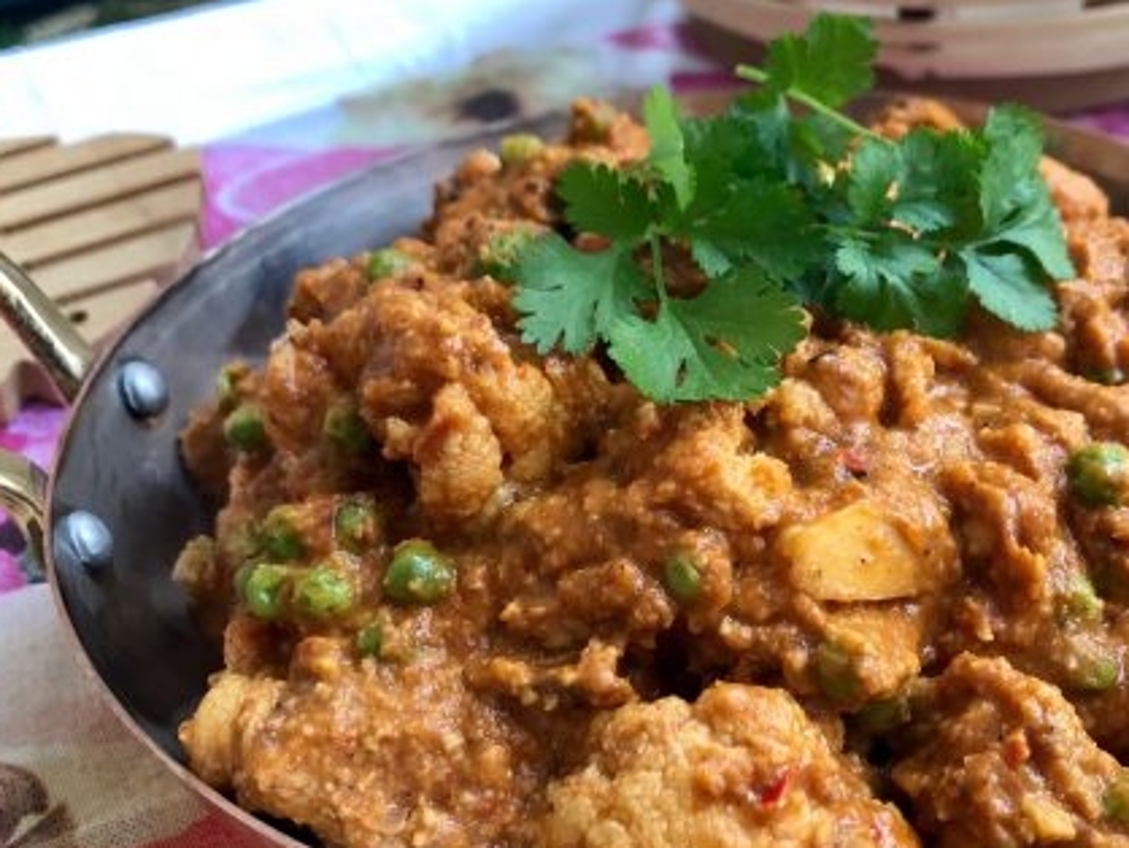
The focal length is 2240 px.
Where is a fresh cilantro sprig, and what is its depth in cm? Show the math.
Location: (787, 228)
Opposite edges: (511, 276), (1041, 179)
Size in pixels = √((1041 − 511)² + (276 − 179)²) = 539 px
Actual size ≈ 7.5 cm
Distance from the camera = focal length × actual size ÷ size in pixels = 2240 × 7.5 ÷ 539 = 31.2 cm
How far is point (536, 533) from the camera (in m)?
0.293
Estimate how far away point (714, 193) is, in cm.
30.6
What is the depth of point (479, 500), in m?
0.298
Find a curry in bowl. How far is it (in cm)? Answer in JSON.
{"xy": [773, 563], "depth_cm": 28.7}
